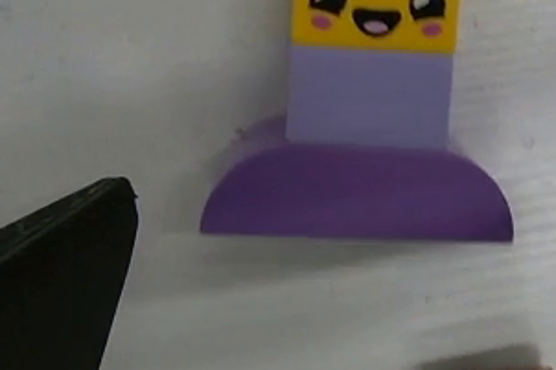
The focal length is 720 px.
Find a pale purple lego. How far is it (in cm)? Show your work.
Location: (352, 96)
Edge pixels: (290, 92), (450, 102)
Size in pixels = √((450 − 290)² + (102 − 92)²) = 160 px
True size ≈ 3.1 cm
Depth = focal length × true size ÷ size in pixels = 720 × 3.1 ÷ 160 = 13.9 cm
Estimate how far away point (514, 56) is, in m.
0.17
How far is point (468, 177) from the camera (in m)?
0.14
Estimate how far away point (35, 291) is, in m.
0.11
